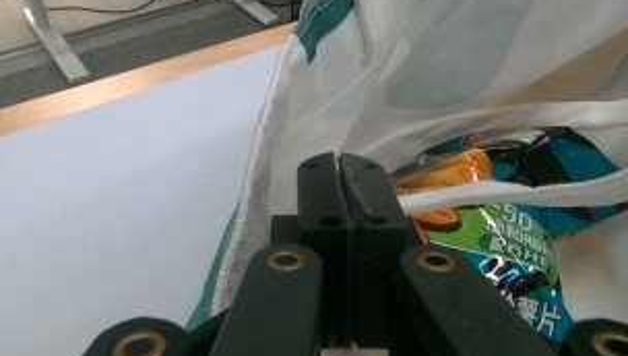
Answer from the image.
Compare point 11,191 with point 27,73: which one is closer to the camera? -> Looks like point 11,191.
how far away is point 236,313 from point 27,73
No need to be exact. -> That's roughly 1726 mm.
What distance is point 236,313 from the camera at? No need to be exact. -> Point 236,313 sits about 63 mm away.
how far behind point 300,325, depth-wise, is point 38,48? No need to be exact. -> Close to 1506 mm.
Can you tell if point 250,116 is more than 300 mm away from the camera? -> yes
